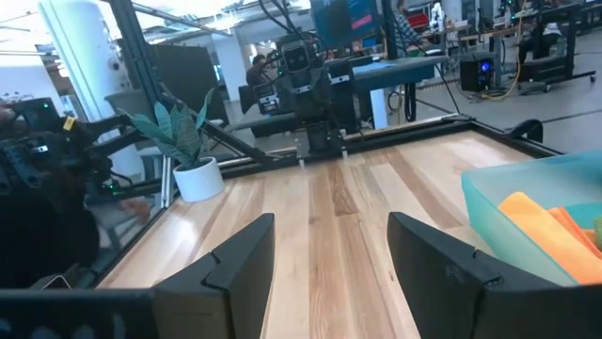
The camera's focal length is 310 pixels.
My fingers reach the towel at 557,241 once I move 215mm to the right, 97mm down and 135mm forward.
